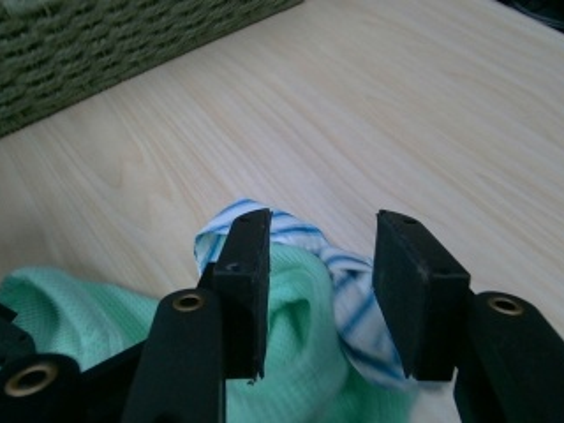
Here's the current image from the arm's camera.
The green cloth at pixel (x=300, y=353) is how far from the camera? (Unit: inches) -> 5.9 inches
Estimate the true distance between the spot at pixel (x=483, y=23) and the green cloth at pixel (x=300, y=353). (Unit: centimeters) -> 33.0 centimeters
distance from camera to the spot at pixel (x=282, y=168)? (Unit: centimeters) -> 25.6 centimeters
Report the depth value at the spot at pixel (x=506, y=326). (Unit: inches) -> 2.4 inches
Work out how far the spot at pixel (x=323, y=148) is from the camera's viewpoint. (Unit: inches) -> 10.4 inches
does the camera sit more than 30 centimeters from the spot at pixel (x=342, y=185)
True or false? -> false
